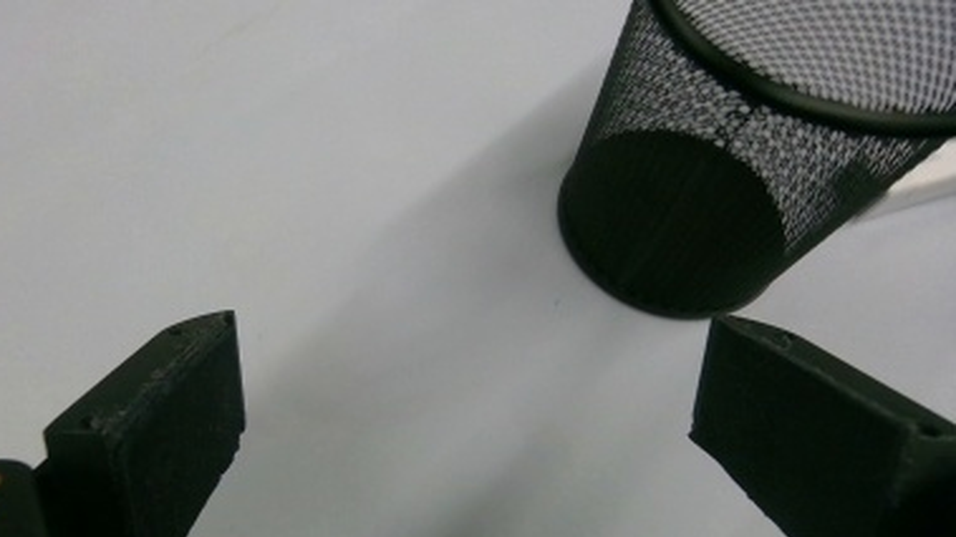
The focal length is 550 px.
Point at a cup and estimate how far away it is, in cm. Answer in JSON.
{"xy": [745, 162], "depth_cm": 12.6}
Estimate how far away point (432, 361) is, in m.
0.189
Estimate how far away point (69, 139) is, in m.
0.233
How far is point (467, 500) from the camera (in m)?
0.170
